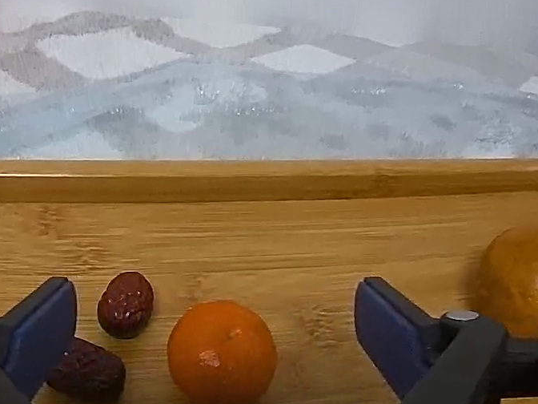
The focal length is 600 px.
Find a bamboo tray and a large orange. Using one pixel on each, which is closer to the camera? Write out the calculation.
Bamboo tray: at (283, 238), depth ≈ 27.1 cm
Large orange: at (220, 346), depth ≈ 18.4 cm
Comparison: 18.4 < 27.1
Answer: large orange
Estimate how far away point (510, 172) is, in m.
0.316
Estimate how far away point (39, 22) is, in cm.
50.6
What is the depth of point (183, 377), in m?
0.182
